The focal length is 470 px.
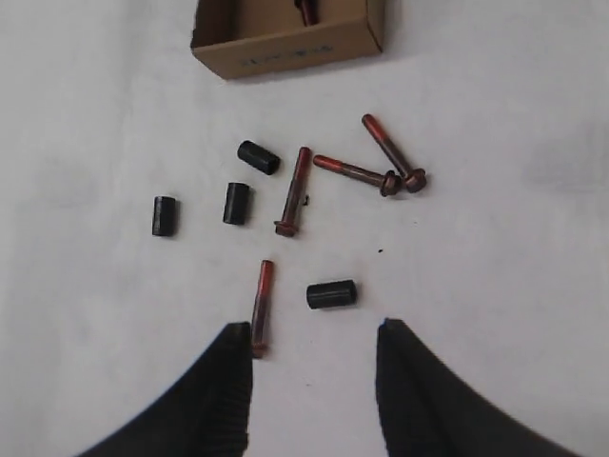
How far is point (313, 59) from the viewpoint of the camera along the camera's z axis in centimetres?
39.6

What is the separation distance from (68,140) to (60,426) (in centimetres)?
28.5

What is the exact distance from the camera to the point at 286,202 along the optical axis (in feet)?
1.253

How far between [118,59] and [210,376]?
0.486 m

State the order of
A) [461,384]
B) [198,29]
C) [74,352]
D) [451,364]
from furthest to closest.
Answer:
[74,352] → [198,29] → [451,364] → [461,384]

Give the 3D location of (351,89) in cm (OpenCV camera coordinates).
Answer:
(3.6, -9.9, 39.0)

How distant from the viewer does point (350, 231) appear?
0.366 m

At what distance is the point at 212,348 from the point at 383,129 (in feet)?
0.979

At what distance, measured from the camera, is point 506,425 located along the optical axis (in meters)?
0.074

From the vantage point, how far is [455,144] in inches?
13.68

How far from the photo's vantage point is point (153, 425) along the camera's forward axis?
7.4cm

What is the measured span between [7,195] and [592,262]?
1.857 feet

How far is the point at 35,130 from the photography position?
526 millimetres

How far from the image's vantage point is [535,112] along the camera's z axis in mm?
331

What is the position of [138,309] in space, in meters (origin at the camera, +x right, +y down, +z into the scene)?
(-0.155, 0.093, 0.429)

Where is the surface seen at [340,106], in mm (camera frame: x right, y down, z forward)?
(27, -85, 391)

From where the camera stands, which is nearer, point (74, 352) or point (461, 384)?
point (461, 384)

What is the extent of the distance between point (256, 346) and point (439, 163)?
198 millimetres

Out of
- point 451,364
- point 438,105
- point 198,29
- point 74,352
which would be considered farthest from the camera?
point 74,352

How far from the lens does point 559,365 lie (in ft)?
0.968

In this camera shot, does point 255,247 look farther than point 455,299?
Yes

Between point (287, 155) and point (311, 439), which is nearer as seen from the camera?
point (311, 439)

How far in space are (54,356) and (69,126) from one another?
0.238 metres
